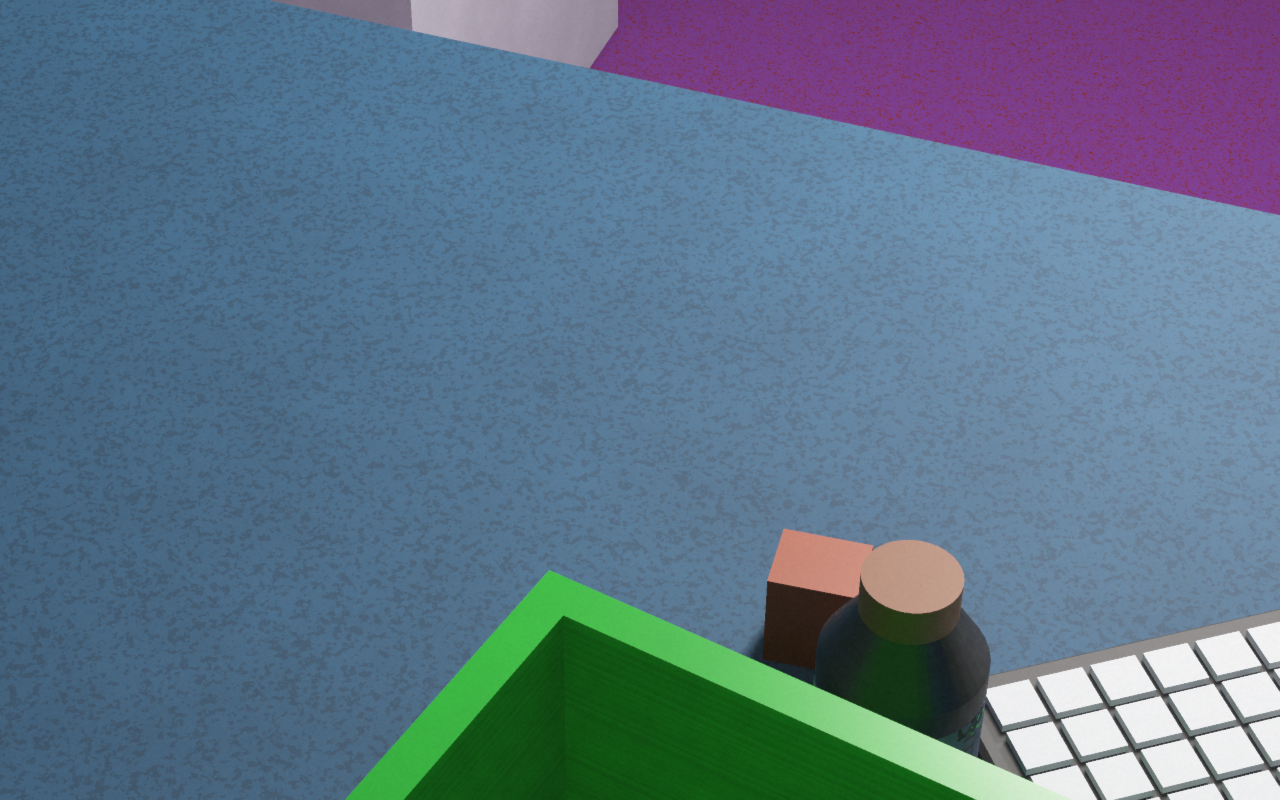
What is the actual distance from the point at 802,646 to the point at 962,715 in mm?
109

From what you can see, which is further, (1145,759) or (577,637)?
(1145,759)

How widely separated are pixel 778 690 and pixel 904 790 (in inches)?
1.53

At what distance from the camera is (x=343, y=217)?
1030 millimetres

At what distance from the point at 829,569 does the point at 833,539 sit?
14 mm

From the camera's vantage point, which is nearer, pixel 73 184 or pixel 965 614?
pixel 965 614

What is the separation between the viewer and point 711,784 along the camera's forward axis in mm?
634

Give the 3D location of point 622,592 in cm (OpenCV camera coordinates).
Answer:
(-0.6, 6.7, 86.9)

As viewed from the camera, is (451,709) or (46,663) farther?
(46,663)

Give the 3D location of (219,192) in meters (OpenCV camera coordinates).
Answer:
(-0.175, -0.086, 1.042)

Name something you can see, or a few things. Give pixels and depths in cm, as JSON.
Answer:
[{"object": "bottle", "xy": [909, 646], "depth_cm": 72.5}]

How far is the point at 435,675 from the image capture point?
83.9 centimetres

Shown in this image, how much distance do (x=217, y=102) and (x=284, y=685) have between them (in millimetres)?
347

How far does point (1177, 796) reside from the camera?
78.1 centimetres

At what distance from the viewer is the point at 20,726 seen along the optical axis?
2.693 ft

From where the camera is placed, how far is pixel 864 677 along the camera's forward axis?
73.0 centimetres

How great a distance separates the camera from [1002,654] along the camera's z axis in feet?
2.784

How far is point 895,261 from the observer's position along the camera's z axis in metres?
1.011
